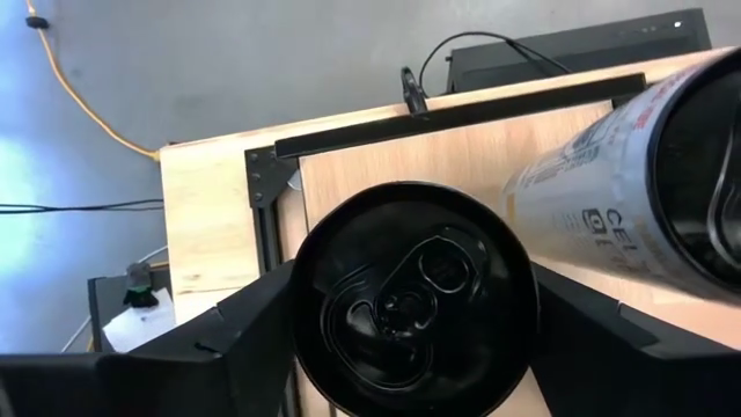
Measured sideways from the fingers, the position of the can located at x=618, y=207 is 47 millimeters right.
